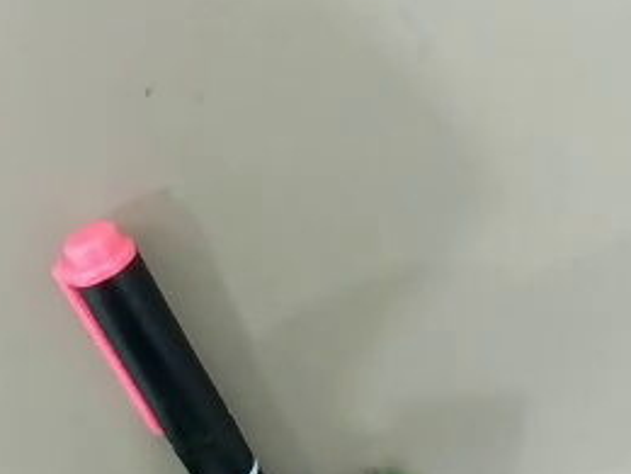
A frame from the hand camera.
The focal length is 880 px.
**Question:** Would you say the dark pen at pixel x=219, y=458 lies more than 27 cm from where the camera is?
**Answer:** no

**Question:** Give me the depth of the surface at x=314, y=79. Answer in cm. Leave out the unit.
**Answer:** 12.4

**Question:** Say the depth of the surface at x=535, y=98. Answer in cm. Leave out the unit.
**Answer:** 13.0

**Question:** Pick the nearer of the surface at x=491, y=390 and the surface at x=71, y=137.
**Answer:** surface at x=71, y=137

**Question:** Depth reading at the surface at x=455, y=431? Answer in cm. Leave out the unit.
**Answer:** 15.3

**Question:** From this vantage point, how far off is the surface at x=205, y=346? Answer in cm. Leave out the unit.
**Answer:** 13.8

